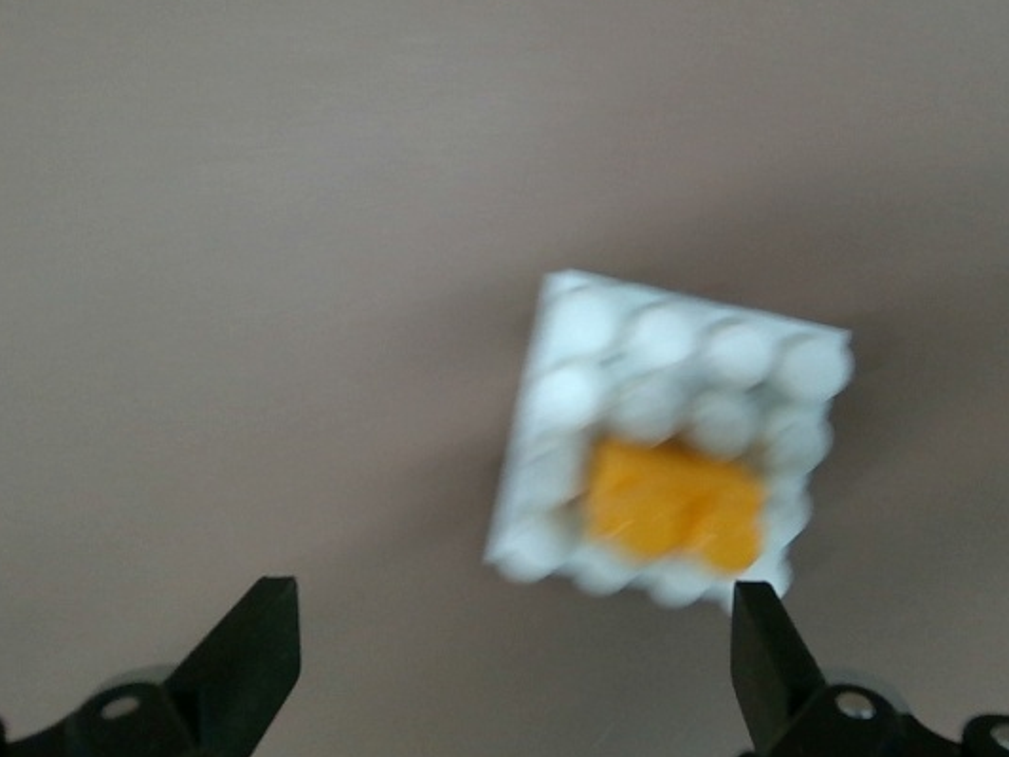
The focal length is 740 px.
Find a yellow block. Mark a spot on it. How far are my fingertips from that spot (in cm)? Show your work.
Where the fingertips would meet: at (519, 595), depth ~ 16.4 cm
Yellow block: at (674, 501), depth ~ 28.2 cm
Forward = object depth - fingertip depth = 28.2 - 16.4 = 11.8 cm
Right of the fingertips ~ 5.2 cm
Down from the fingertips ~ 0.8 cm
Total distance = sqrt(forward**2 + right**2 + down**2) = sqrt(11.8**2 + 5.2**2 + 0.8**2) = 12.9 cm
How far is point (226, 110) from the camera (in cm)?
29.2
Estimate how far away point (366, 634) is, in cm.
33.4
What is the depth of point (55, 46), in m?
0.285
